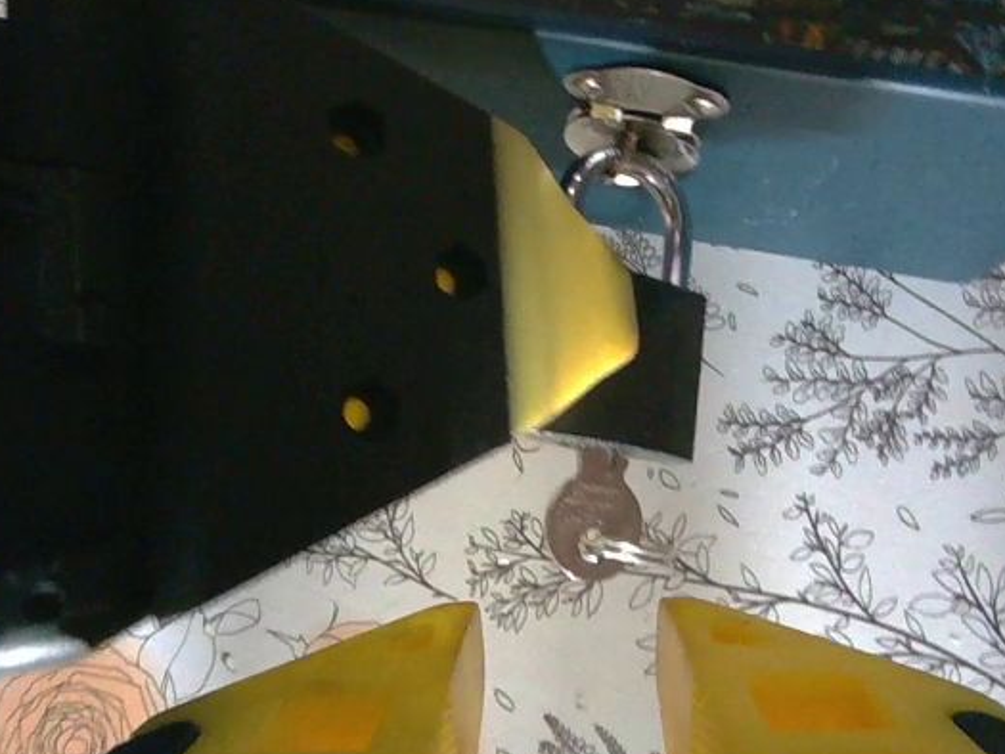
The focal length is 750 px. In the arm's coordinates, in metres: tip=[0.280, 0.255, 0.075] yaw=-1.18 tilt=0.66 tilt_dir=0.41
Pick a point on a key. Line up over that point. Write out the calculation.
Key: pixel (594, 523)
Where the gripper would land: (572, 593)
Error right in the image ~ 0.004 m
Error up in the image ~ 0.013 m
Image right, in the arm's axes = (cos(yaw), sin(yaw)) = (cos(-1.18), sin(-1.18)) = (0.381, -0.925)
Image up, in the arm's axes = (-sin(yaw), cos(yaw)) = (0.925, 0.381)
Move = error right * image right + error up * image up = 0.004 * (0.381, -0.925) + 0.013 * (0.925, 0.381) = (0.014, 0.001) m
Target = tip + move = (0.280, 0.255) + (0.014, 0.001) = (0.294, 0.256) m
Length of the move = sqrt(0.014**2 + 0.001**2) = 0.014 m
Lined up before the move (within 0.02 m)? 0.014 < 0.02, so yes
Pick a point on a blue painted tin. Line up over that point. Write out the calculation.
Blue painted tin: pixel (843, 163)
Where the gripper would land: (572, 593)
Error right in the image ~ 0.045 m
Error up in the image ~ 0.070 m
Image right, in the arm's axes = (cos(yaw), sin(yaw)) = (cos(-1.18), sin(-1.18)) = (0.381, -0.925)
Image up, in the arm's axes = (-sin(yaw), cos(yaw)) = (0.925, 0.381)
Move = error right * image right + error up * image up = 0.045 * (0.381, -0.925) + 0.070 * (0.925, 0.381) = (0.082, -0.015) m
Target = tip + move = (0.280, 0.255) + (0.082, -0.015) = (0.362, 0.240) m
Length of the move = sqrt(0.082**2 + (-0.015)**2) = 0.083 m
Lined up before the move (within 0.02 m)? 0.083 >= 0.02, so no
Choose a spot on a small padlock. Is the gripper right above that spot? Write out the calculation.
Small padlock: pixel (676, 240)
Where the gripper would land: (572, 593)
Error right in the image ~ 0.018 m
Error up in the image ~ 0.061 m
Image right, in the arm's axes = (cos(yaw), sin(yaw)) = (cos(-1.18), sin(-1.18)) = (0.381, -0.925)
Image up, in the arm's axes = (-sin(yaw), cos(yaw)) = (0.925, 0.381)
Move = error right * image right + error up * image up = 0.018 * (0.381, -0.925) + 0.061 * (0.925, 0.381) = (0.063, 0.007) m
Target = tip + move = (0.280, 0.255) + (0.063, 0.007) = (0.343, 0.262) m
Length of the move = sqrt(0.063**2 + 0.007**2) = 0.063 m
Lined up (within 0.02 m)? 0.063 >= 0.02, so no
